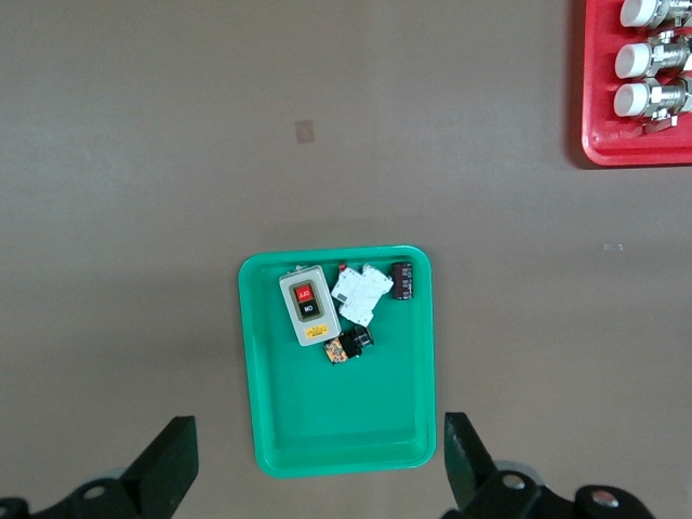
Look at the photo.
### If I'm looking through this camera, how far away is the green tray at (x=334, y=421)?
62.9 cm

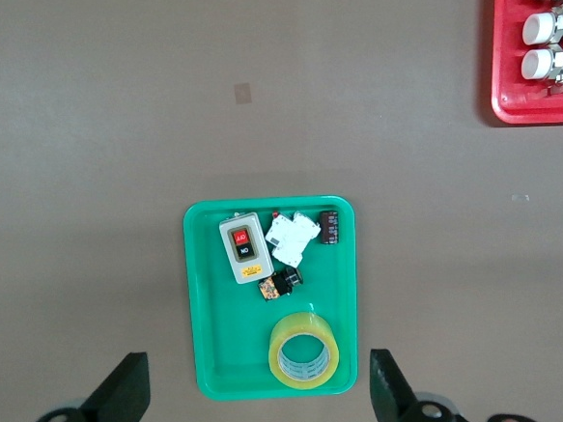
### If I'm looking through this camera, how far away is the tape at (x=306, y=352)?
63.2 cm

